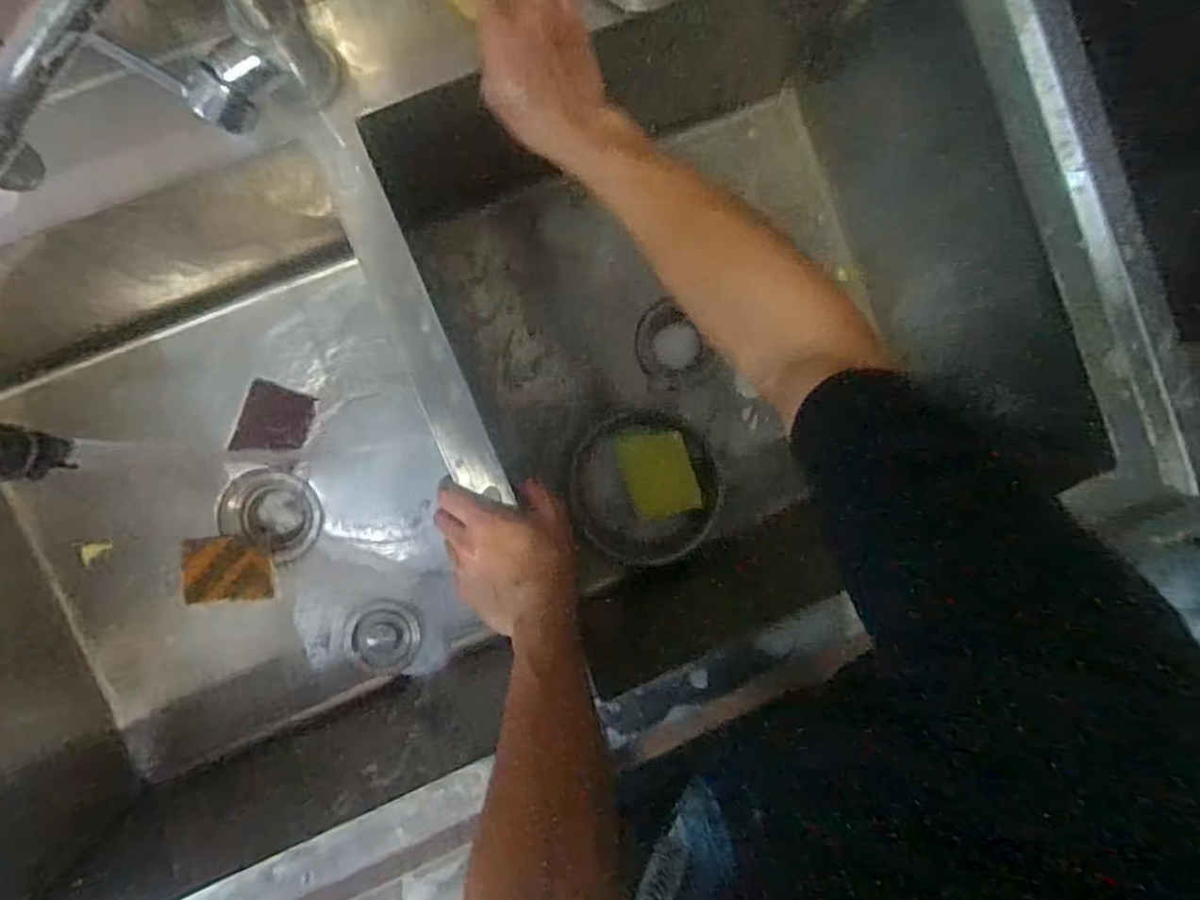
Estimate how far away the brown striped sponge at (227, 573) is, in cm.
82.0
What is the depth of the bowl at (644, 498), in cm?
83.5
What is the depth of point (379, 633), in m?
0.81
